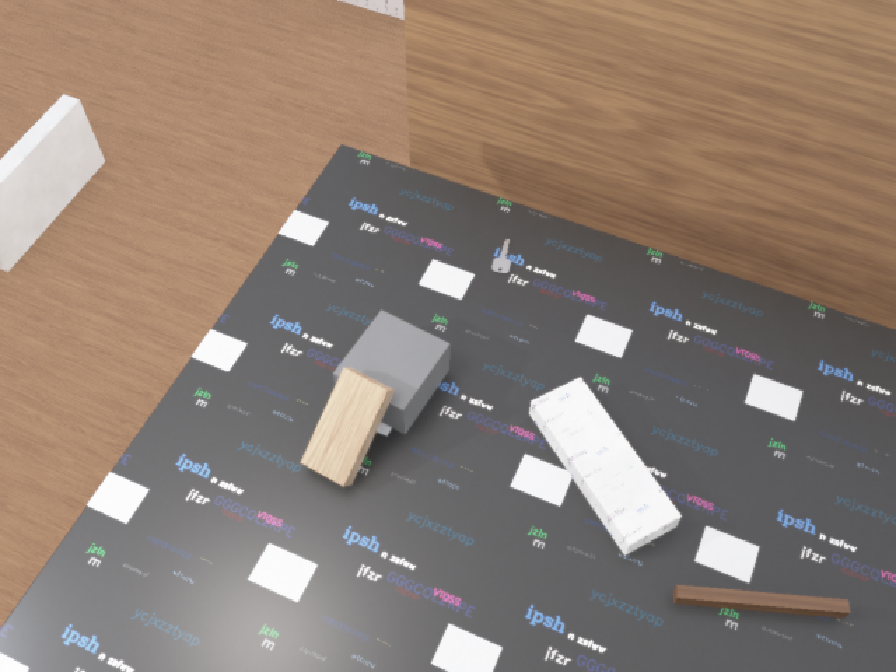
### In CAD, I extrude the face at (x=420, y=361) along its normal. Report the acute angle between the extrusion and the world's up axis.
roughly 0 deg

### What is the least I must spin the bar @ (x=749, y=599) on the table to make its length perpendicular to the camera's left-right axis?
roughly 85 deg

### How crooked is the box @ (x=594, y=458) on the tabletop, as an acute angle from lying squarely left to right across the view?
roughly 61 deg

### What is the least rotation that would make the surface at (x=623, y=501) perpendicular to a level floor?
roughly 90 deg

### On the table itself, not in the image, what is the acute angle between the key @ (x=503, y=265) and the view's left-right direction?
roughly 76 deg

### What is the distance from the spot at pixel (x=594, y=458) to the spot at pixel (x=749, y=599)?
roughly 178 mm

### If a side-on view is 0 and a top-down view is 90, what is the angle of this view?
roughly 56 deg

